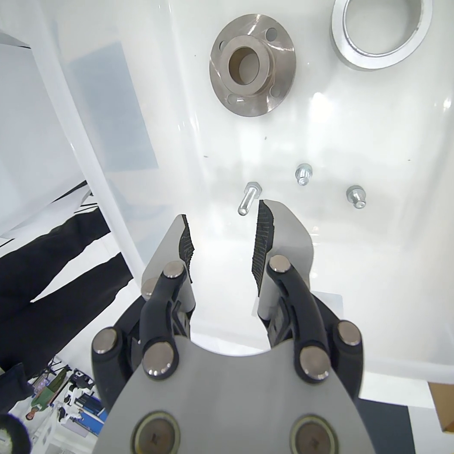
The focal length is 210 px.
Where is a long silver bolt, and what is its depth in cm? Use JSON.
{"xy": [254, 189], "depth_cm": 17.5}
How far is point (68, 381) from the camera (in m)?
3.990
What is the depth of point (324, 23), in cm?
11.1
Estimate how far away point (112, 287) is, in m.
0.773
